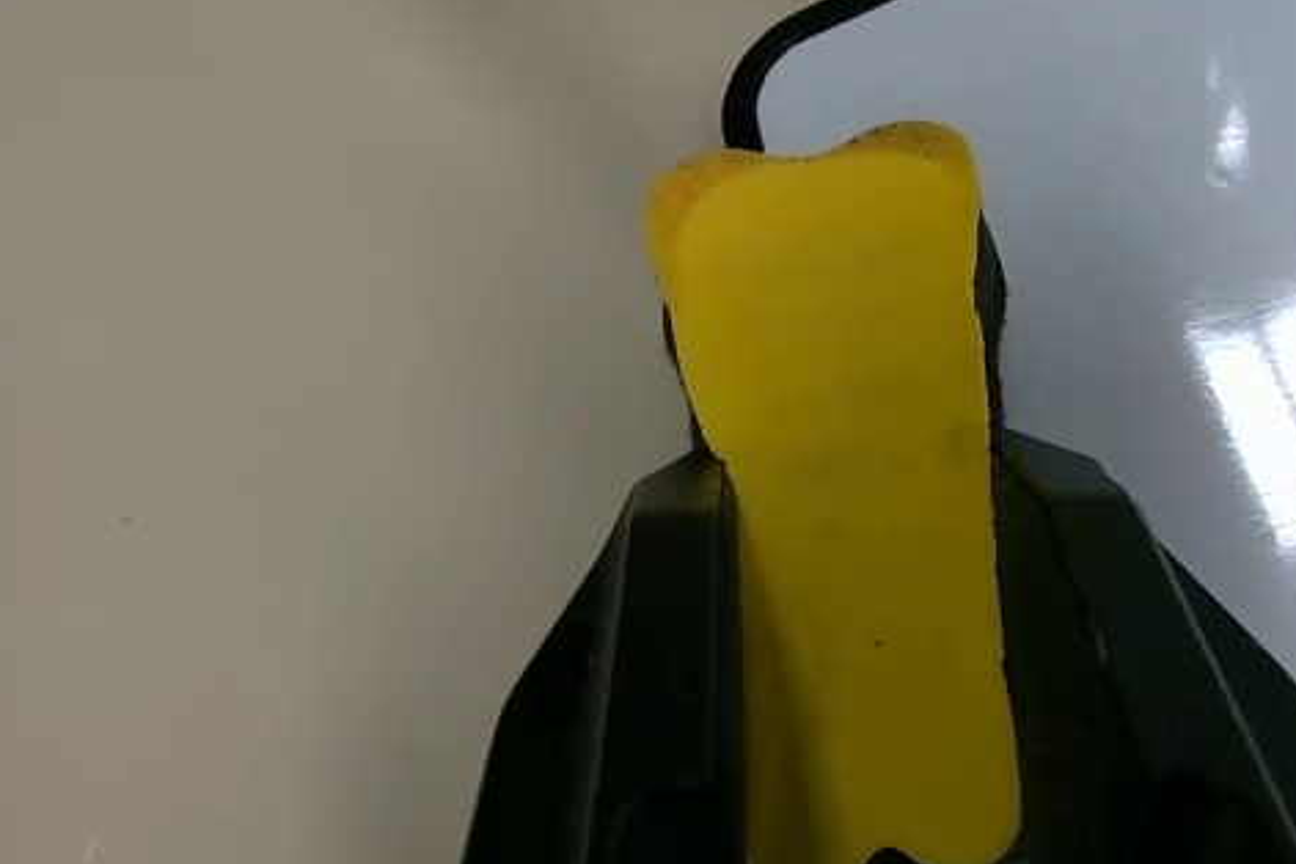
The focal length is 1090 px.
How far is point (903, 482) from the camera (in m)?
0.091
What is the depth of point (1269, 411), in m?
0.101
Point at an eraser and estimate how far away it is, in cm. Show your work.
Pixel: (848, 471)
Opposite edges: (806, 154), (893, 848)
Size in the image = sqrt((893 - 806)**2 + (848 - 154)**2) = 699 px
Actual size ~ 6.0 cm
Distance from the camera = focal length * actual size / size in the image = 1090 * 6.0 / 699 = 9.4 cm
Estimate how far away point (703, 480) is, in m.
0.091
